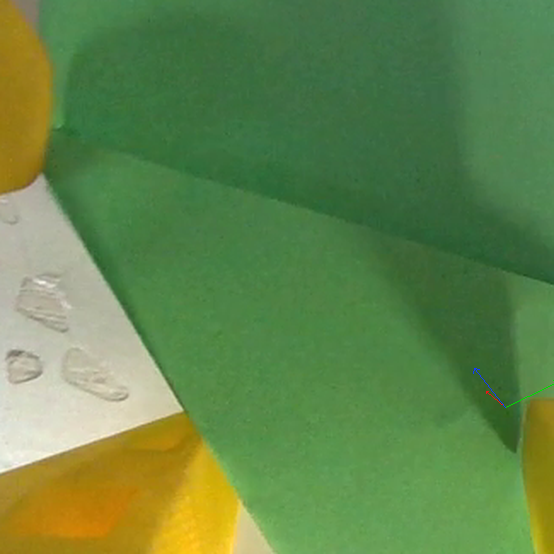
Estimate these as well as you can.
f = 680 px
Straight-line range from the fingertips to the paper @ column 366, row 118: 2.0 inches.
